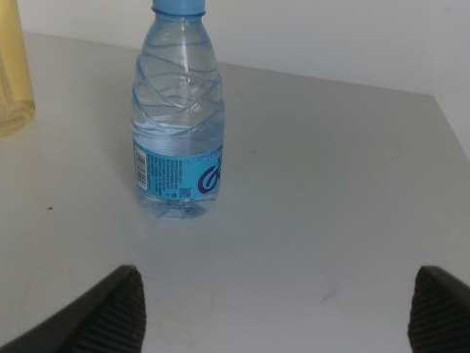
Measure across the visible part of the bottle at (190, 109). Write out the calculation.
Real size ≈ 6.3 cm
Endpoints: (132, 109), (223, 109)
Size in the image = 223 − 132 = 91 px
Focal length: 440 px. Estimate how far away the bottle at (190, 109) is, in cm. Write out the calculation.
Depth = focal length × real size ÷ size in the image = 440 × 6.3 ÷ 91 = 30.5 cm
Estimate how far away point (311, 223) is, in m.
0.366
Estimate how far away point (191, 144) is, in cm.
30.9
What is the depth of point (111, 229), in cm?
32.7
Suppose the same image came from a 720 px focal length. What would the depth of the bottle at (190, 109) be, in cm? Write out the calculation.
Depth = focal length × real size ÷ size in the image = 720 × 6.3 ÷ 91 = 49.8 cm
